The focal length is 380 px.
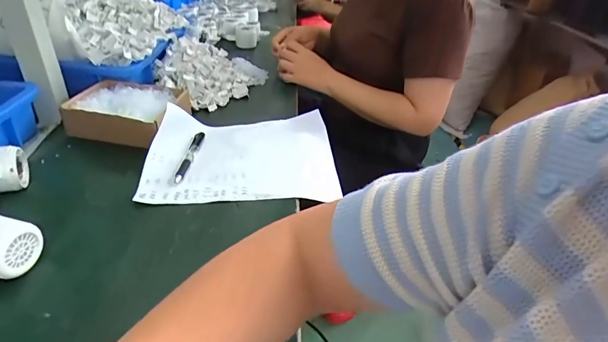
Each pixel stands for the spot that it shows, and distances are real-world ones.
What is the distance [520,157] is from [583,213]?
0.040 metres

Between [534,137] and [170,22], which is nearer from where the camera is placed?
[534,137]

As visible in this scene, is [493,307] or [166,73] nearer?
[493,307]

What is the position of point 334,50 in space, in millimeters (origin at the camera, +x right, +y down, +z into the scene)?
(76, -297, 929)

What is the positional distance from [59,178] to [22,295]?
21.6cm

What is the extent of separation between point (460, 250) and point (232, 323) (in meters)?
0.166

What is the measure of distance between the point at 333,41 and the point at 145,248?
636mm

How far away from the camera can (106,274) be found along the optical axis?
41.3cm

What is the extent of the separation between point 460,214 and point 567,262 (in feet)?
0.179

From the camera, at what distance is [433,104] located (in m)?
0.820

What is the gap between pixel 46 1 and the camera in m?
0.658

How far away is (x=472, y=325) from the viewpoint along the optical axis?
0.659 feet

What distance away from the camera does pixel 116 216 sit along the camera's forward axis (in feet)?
1.605

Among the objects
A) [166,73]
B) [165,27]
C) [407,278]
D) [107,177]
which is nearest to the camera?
[407,278]

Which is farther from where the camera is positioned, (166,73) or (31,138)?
(166,73)

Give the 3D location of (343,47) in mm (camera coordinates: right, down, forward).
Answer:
(96, -297, 908)

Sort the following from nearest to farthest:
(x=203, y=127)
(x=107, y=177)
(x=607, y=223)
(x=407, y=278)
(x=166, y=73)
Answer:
(x=607, y=223), (x=407, y=278), (x=107, y=177), (x=203, y=127), (x=166, y=73)

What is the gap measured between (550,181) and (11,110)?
68.6 centimetres

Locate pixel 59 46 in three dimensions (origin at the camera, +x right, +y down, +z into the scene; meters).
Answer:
(-0.452, -0.231, 0.700)

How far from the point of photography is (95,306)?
1.243ft

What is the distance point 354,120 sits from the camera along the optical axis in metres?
0.869

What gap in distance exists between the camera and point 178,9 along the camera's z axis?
122.5cm

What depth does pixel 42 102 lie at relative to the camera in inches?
25.85
